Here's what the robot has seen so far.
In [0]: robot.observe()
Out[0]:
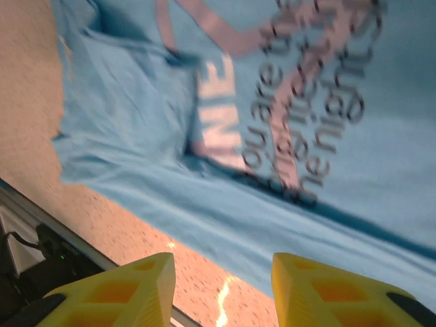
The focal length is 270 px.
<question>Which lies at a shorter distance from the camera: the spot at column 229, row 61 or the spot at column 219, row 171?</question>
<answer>The spot at column 229, row 61 sits closer.</answer>
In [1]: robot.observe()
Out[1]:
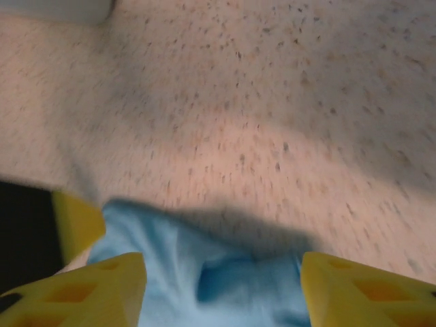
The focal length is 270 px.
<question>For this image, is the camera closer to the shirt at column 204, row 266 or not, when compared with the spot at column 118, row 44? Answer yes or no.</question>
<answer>Yes</answer>
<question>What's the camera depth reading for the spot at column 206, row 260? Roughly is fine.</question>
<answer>About 6 in from the camera.</answer>
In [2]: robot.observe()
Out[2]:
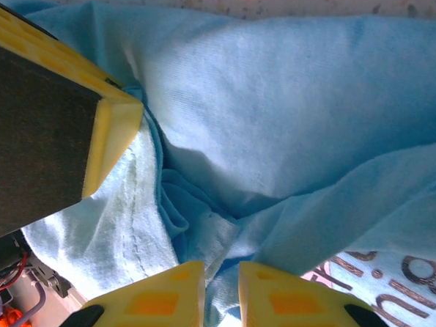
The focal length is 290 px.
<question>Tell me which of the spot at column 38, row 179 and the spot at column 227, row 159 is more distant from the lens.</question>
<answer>The spot at column 227, row 159 is deeper.</answer>
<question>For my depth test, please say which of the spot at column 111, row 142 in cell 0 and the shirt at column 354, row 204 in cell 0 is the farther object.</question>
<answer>I'd go with the spot at column 111, row 142 in cell 0.</answer>
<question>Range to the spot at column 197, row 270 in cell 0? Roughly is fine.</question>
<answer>That's 10 in.</answer>
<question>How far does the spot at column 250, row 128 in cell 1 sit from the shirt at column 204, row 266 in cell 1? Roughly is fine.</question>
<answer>3 in or so.</answer>
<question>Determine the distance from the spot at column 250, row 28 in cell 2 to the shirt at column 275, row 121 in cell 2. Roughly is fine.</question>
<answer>About 1 in, straight-line.</answer>
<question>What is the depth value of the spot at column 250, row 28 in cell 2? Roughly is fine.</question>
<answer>Roughly 3 in from the viewpoint.</answer>
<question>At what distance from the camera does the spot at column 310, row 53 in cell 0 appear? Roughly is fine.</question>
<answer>The camera is 6 in from the spot at column 310, row 53 in cell 0.</answer>
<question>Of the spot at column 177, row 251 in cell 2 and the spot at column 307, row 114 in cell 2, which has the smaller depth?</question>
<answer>The spot at column 307, row 114 in cell 2, it seems.</answer>
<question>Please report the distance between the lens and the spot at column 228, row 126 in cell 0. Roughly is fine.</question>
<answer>Looks like 7 in.</answer>
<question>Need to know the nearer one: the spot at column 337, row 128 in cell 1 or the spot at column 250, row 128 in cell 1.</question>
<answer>The spot at column 337, row 128 in cell 1, by the look of it.</answer>
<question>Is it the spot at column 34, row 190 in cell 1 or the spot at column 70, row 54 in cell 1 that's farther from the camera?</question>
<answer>The farther one is the spot at column 70, row 54 in cell 1.</answer>
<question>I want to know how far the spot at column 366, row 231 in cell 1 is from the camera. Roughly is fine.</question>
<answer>Maybe 5 in.</answer>
